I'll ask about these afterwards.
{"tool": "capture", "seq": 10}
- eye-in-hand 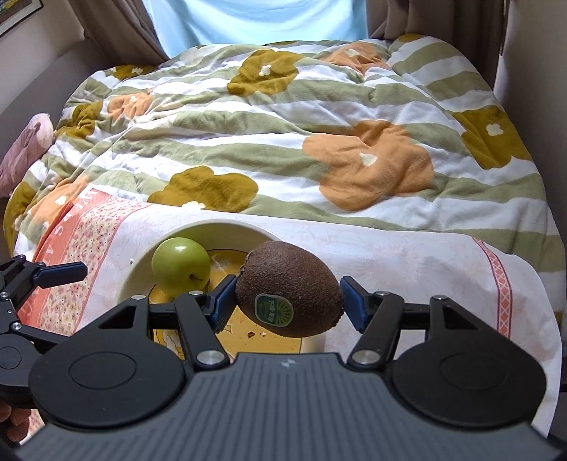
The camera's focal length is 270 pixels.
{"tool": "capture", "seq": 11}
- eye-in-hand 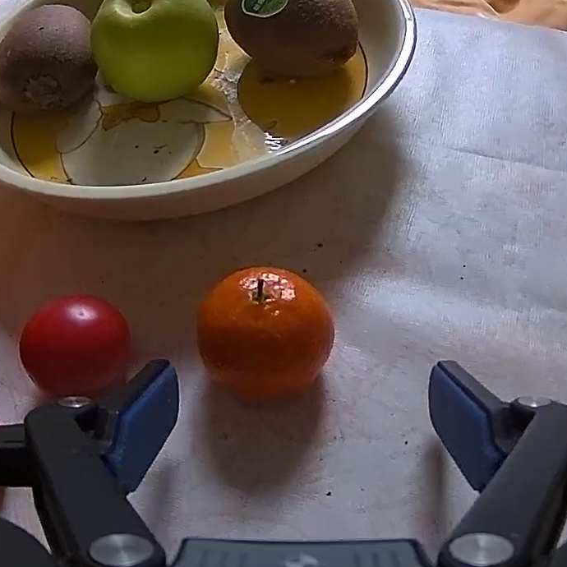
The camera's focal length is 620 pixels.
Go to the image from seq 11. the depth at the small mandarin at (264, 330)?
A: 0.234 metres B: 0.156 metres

B: 0.156 metres

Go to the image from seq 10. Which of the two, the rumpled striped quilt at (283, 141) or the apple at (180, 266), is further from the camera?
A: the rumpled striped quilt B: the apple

A: the rumpled striped quilt

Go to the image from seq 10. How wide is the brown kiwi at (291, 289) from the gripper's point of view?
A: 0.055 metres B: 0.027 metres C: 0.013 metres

A: 0.055 metres

